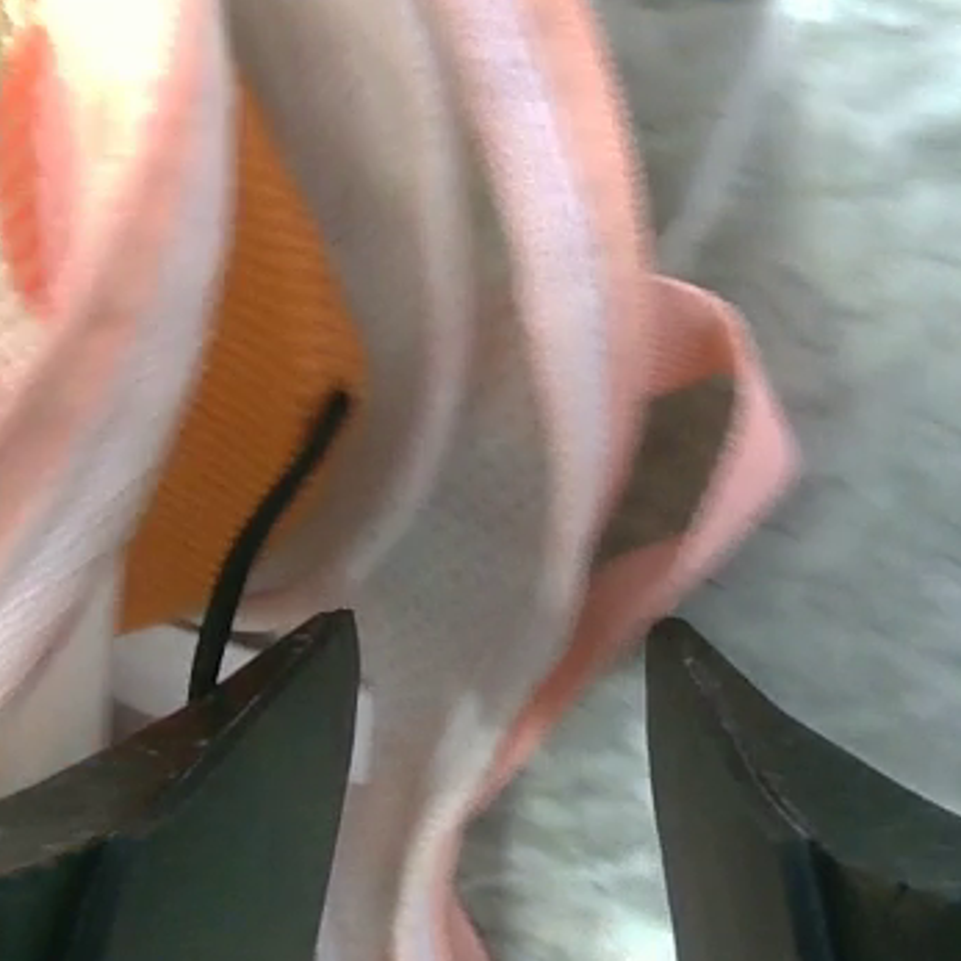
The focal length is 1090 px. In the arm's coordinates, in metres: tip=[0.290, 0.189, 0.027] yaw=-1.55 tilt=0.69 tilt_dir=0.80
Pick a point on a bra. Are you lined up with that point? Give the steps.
Bra: at (270, 378)
Going straight down, the gripper lands at: (528, 614)
Gap right in the image ≈ -0.030 m
Gap up in the image ≈ 0.035 m
Image right, in the arm's axes = (cos(yaw), sin(yaw)) = (cos(-1.55), sin(-1.55)) = (0.021, -1.000)
Image up, in the arm's axes = (-sin(yaw), cos(yaw)) = (1.000, 0.021)
Move = gap right · image right + gap up · image up = -0.030 · (0.021, -1.000) + 0.035 · (1.000, 0.021) = (0.034, 0.031) m
Target = tip + move = (0.290, 0.189) + (0.034, 0.031) = (0.324, 0.220) m
Distance to move = √(0.034² + 0.031²) = 0.046 m
Lined up (within 0.02 m)? 0.046 ≥ 0.02, so no
